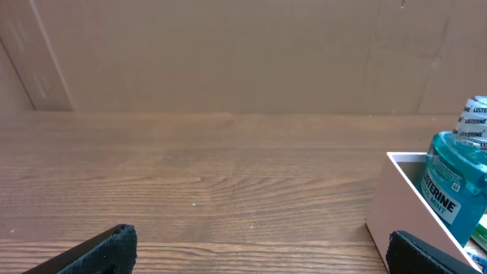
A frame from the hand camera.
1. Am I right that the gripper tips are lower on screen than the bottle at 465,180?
yes
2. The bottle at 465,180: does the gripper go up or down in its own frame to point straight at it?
down
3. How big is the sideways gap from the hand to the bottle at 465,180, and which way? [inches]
right: 6.4 in
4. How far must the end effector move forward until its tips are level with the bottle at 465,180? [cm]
10.5 cm
